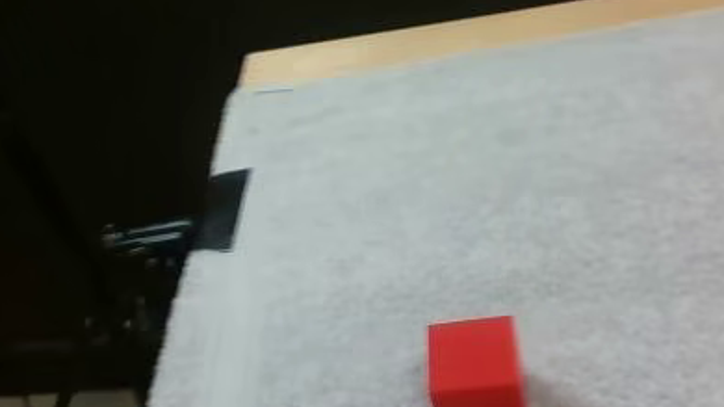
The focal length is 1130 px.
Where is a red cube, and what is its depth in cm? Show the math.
Position in the image: (478, 385)
Endpoints: (428, 387), (522, 376)
Apparent span = sqrt((522 - 428)**2 + (387 - 376)**2) = 95 px
Real span ~ 3.9 cm
Distance from the camera = focal length * real span / apparent span = 1130 * 3.9 / 95 = 46.4 cm
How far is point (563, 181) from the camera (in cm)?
61.2
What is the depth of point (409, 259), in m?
0.596
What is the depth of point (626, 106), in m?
0.647
